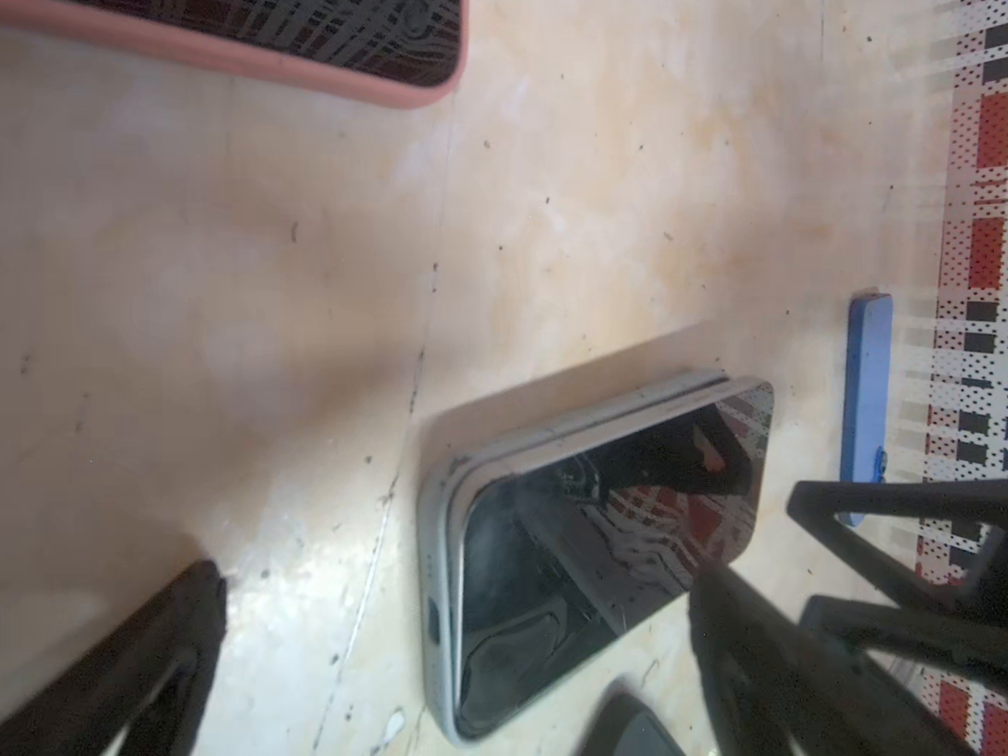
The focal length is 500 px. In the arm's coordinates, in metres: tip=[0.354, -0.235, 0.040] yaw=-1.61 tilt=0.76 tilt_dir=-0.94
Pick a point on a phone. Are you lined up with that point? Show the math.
Phone: pixel (574, 524)
Going straight down, the gripper lands at: (373, 537)
Error right in the image ~ 0.055 m
Error up in the image ~ -0.007 m, after correcting for the viewing angle (in raw pixels, the point is above the landing spot)
Image right, in the arm's axes = (cos(yaw), sin(yaw)) = (cos(-1.61), sin(-1.61)) = (-0.039, -0.999)
Image up, in the arm's axes = (-sin(yaw), cos(yaw)) = (0.999, -0.039)
Move = error right * image right + error up * image up = 0.055 * (-0.039, -0.999) + (-0.007) * (0.999, -0.039) = (-0.009, -0.055) m
Target = tip + move = (0.354, -0.235) + (-0.009, -0.055) = (0.345, -0.290) m
Length of the move = sqrt((-0.009)**2 + (-0.055)**2) = 0.056 m
Lined up (within 0.02 m)? 0.056 >= 0.02, so no
